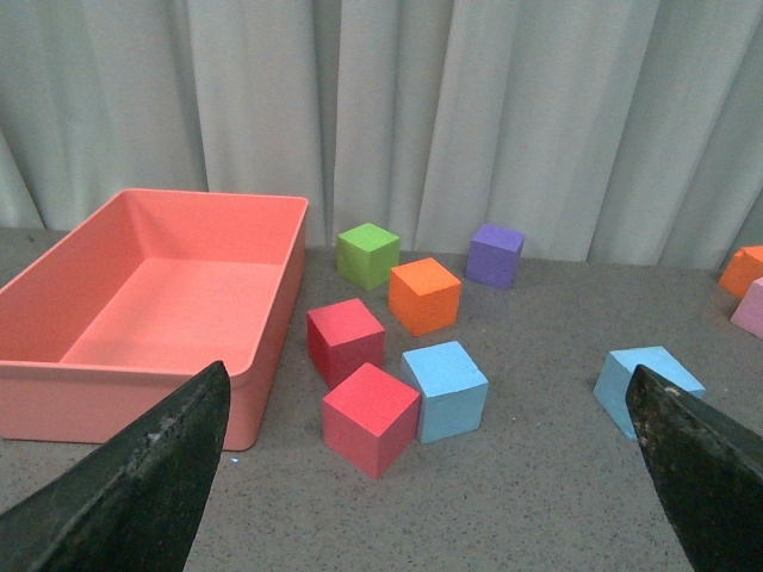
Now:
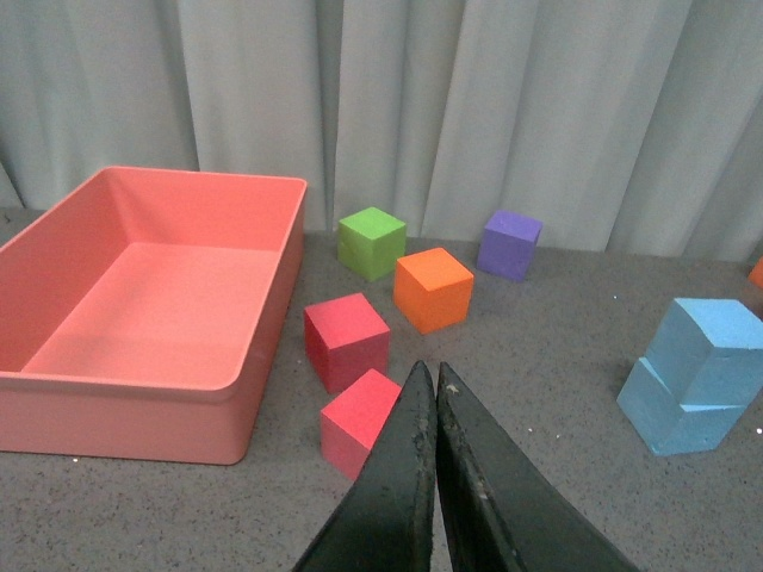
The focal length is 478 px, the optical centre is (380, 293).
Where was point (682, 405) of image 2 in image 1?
hidden
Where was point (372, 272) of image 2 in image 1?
[369, 282]
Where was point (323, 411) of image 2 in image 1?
[325, 399]
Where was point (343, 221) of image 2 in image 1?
[342, 235]
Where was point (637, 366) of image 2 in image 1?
[609, 360]
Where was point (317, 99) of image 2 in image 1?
[317, 125]
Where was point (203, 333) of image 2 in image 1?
[214, 337]
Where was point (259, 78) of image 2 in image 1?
[264, 107]
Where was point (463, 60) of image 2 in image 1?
[447, 89]
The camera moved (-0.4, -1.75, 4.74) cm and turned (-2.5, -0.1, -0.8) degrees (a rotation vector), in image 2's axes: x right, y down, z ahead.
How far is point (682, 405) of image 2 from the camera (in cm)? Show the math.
Match in image 1: hidden, so can't triangulate
Depth ~ 37.3 cm
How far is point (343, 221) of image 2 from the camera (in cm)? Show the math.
Match in image 1: (342, 235)
Lens distortion: small
With the camera's turn undone = (342, 235) rotated by (2.5, 0.1, 0.8) degrees = (344, 213)
Disparity in y = 213 - 221 = -8 px, too small to triangulate
Depth ~ 58.6 cm
